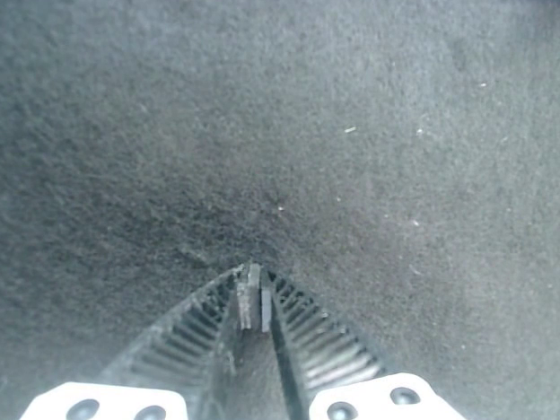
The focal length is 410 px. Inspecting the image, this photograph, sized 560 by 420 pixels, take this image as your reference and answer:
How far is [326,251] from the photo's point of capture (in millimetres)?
136

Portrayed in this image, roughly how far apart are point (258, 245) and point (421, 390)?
6.4cm

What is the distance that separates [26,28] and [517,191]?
150mm

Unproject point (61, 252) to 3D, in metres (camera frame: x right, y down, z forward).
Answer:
(-0.067, 0.013, 0.124)

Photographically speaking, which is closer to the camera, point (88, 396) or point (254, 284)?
point (88, 396)

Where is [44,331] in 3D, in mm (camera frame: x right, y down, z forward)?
(-73, 38, 127)

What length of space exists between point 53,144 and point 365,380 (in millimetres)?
107

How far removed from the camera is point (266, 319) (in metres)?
0.123

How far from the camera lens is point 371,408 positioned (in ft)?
0.274

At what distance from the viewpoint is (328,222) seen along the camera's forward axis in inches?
5.30

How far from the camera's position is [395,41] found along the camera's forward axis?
0.118 metres

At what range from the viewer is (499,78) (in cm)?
13.7

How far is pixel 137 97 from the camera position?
0.397 ft

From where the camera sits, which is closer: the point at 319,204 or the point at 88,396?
the point at 88,396

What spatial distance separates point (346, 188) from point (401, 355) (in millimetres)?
62

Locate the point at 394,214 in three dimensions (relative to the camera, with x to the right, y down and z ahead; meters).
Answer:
(0.038, 0.001, 0.137)

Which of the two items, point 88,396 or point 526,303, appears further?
point 526,303

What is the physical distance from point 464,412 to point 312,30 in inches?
5.57

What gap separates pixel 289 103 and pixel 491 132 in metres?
0.061

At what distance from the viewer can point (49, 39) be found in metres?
0.116

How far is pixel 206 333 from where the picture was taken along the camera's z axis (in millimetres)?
108
